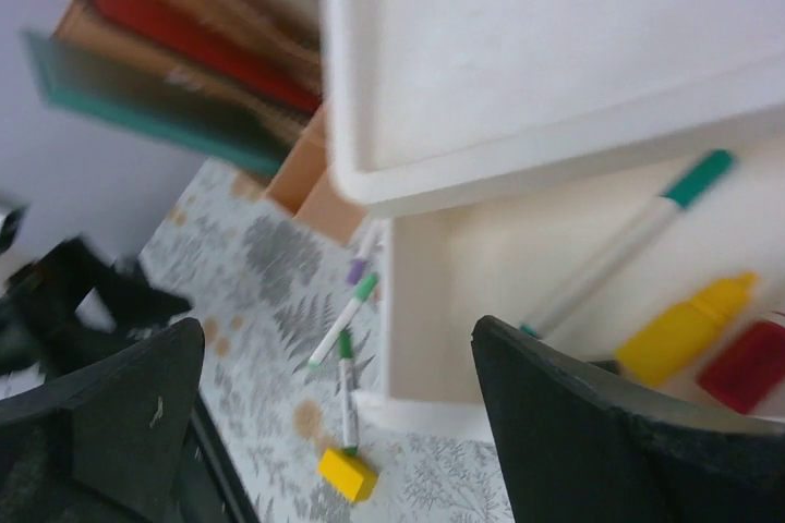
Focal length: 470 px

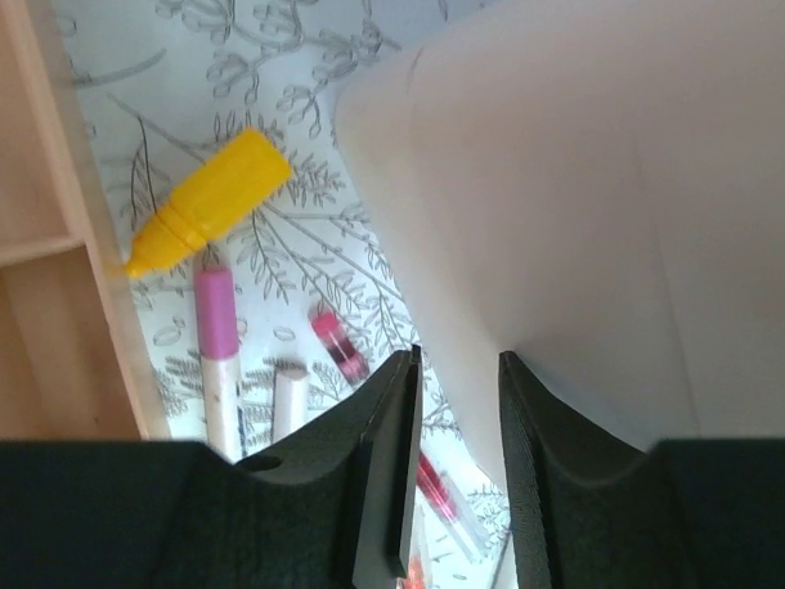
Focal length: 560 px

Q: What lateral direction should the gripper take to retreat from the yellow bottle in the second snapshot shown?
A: right
